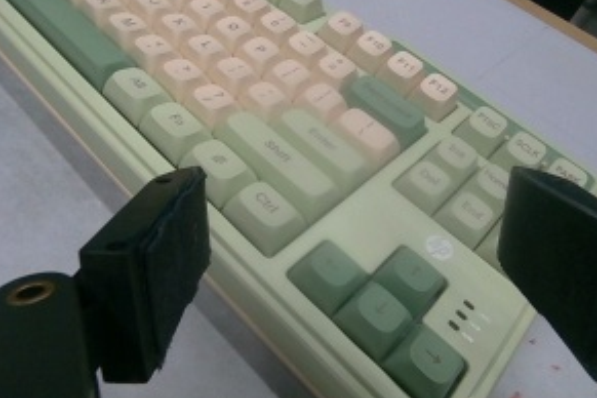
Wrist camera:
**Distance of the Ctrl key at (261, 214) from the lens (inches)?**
That's 5.6 inches.

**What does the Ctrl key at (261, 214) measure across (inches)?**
I'd say 0.9 inches.

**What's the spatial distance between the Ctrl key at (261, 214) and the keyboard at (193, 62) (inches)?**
~3.3 inches

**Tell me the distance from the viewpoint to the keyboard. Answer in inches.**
Roughly 7.4 inches.

